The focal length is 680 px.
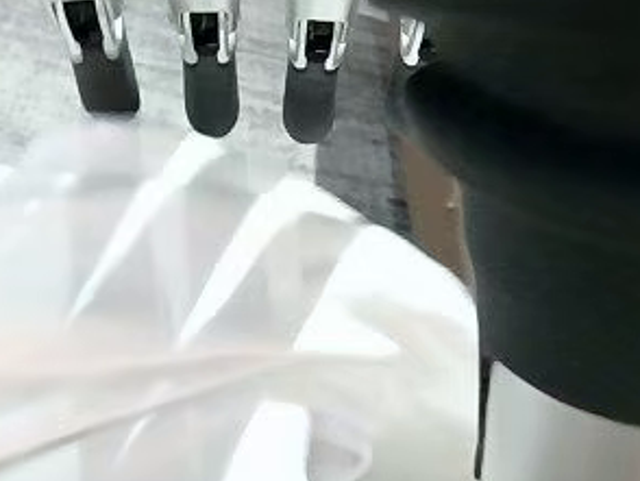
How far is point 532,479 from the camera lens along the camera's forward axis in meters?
0.083

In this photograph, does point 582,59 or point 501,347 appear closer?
point 582,59

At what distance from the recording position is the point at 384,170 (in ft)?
2.491

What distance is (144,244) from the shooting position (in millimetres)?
162

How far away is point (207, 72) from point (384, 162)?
0.597 meters

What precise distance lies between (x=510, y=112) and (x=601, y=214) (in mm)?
11

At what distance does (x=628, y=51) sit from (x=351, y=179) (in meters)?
0.687

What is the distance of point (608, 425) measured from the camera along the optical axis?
73 mm

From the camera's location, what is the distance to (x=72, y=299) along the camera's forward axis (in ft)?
0.457

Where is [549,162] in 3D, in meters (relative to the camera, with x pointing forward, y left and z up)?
(0.059, -0.019, 0.006)

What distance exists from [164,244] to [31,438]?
0.053 metres

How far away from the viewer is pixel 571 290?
0.216 feet

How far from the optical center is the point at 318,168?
740 millimetres

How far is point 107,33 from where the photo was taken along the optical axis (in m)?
0.154

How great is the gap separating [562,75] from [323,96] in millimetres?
124

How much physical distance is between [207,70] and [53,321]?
0.080m

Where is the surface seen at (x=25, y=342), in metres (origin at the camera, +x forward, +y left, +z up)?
(0.135, 0.062, -0.021)

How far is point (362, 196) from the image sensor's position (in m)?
0.725

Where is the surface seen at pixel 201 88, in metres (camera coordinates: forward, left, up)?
(0.185, 0.033, 0.042)
